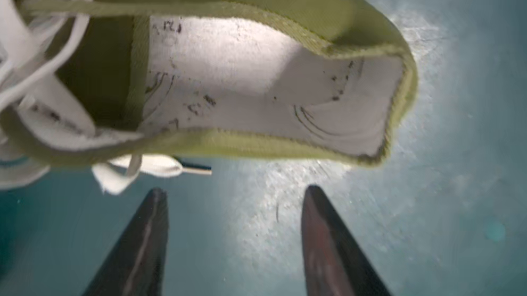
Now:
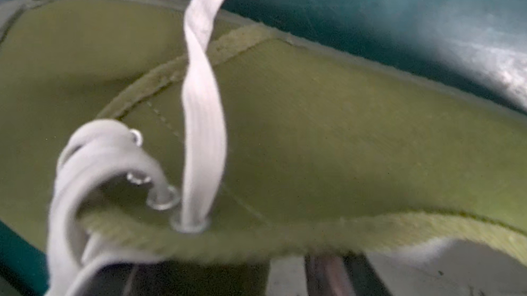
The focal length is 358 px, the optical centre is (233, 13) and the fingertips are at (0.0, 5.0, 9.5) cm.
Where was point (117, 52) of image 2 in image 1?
out of view
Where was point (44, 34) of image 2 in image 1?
out of view
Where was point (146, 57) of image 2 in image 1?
out of view
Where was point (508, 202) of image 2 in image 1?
[281, 2]
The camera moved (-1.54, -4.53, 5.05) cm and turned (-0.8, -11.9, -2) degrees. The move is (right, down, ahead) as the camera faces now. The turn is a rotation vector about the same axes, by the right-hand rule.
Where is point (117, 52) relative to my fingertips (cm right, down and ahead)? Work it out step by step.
Same point in image 1: out of view, so can't triangulate
Depth ~ 11.6 cm
Right of the camera = (x - centre x) * depth / focal length = (117 - 233) * 11.6 / 358 = -3.8 cm
Down from the camera = (y - centre y) * depth / focal length = (52 - 13) * 11.6 / 358 = 1.3 cm
Offset = (right, down, depth) - fingertips = (-3.8, 1.3, 11.6) - (0.0, 5.0, 9.5) = (-3.8, -3.7, 2.1) cm
Would the fingertips close on that exact spot? no
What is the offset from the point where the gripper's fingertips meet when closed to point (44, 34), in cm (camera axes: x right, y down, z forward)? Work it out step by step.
Same point in image 1: out of view, so can't triangulate
Depth ~ 12.4 cm
Right of the camera = (x - centre x) * depth / focal length = (44 - 233) * 12.4 / 358 = -6.5 cm
Down from the camera = (y - centre y) * depth / focal length = (34 - 13) * 12.4 / 358 = 0.7 cm
Offset = (right, down, depth) - fingertips = (-6.5, 0.7, 12.4) - (0.0, 5.0, 9.5) = (-6.5, -4.3, 2.9) cm
Would the fingertips close on that exact spot? no
